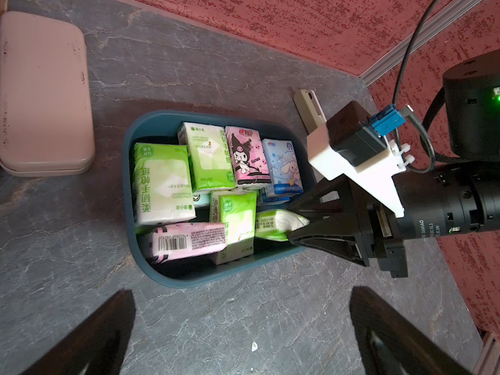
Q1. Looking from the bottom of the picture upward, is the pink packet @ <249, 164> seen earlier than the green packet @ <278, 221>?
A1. no

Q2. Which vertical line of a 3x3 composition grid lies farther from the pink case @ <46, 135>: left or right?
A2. right

